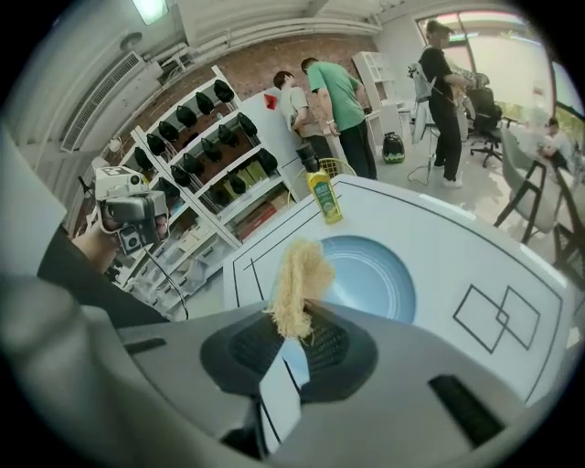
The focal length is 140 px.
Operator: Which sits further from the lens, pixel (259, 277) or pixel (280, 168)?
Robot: Pixel (280, 168).
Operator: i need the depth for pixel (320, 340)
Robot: 0.08 m.
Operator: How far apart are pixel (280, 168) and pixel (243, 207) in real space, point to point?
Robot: 0.62 m.
